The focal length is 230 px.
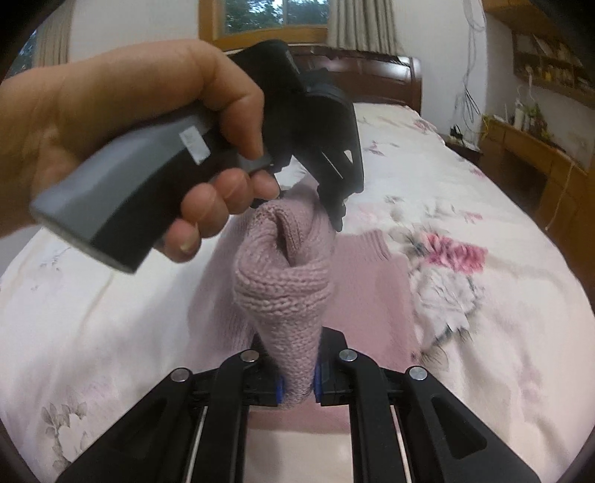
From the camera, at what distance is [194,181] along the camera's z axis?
2.83 inches

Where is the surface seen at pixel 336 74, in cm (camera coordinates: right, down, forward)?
(27.4, -128.7, 124.7)

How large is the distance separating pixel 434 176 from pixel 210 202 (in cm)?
67.6

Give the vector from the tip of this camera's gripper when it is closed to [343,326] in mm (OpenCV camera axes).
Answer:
(49, 46, 115)

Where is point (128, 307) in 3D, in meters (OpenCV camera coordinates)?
(-0.254, 0.081, 0.266)

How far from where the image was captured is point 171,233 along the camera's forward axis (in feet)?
0.22

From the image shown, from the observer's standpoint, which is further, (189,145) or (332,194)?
(332,194)

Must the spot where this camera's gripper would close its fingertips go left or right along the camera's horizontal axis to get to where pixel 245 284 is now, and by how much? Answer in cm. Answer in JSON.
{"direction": "left", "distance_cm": 1.8}

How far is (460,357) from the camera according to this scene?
0.612 ft

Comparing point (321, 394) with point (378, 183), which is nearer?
point (321, 394)

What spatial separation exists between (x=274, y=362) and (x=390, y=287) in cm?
24.0

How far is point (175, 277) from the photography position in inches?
12.61

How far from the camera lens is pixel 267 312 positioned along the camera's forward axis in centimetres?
7.4

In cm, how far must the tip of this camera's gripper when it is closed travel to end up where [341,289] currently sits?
16.9

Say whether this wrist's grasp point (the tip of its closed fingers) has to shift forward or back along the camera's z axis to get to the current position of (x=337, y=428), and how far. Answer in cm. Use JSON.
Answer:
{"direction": "forward", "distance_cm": 2.9}

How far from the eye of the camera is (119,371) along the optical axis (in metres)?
0.19

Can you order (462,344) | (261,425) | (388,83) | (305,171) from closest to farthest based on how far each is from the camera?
(261,425) → (462,344) → (305,171) → (388,83)

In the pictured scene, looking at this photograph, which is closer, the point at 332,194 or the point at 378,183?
the point at 332,194

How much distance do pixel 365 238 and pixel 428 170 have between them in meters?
0.43

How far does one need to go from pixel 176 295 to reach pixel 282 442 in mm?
241

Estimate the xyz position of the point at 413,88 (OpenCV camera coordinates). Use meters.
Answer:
(0.863, -1.228, 1.207)

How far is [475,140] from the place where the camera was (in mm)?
1405

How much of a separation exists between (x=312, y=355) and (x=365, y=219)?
36.3 cm

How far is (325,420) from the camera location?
16.5 centimetres

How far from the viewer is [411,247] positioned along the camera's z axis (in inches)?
13.16

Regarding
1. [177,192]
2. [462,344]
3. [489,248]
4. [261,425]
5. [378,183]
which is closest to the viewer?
[177,192]
